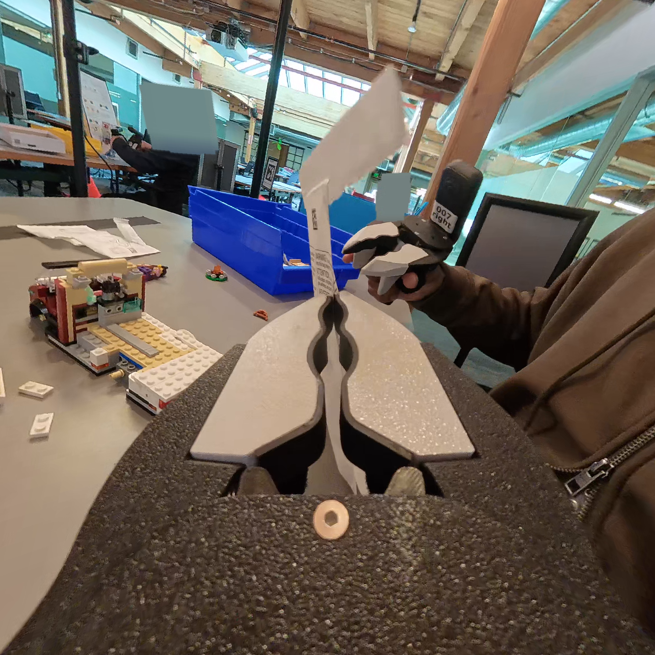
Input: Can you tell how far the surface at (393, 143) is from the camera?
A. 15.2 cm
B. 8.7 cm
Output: B. 8.7 cm
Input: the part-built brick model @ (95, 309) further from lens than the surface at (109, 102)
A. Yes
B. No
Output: B. No
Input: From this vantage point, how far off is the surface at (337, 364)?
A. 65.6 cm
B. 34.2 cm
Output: B. 34.2 cm
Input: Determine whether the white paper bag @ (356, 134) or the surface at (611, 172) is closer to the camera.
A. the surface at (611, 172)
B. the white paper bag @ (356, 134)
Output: B. the white paper bag @ (356, 134)
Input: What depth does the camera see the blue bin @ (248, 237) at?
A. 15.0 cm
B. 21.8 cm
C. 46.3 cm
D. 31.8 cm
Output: C. 46.3 cm
